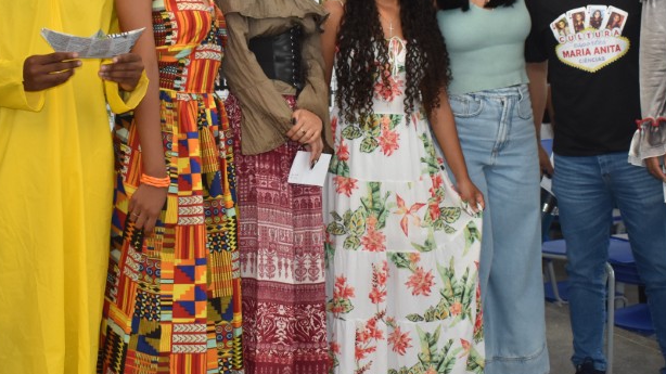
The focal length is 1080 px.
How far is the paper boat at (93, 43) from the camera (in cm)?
246.7
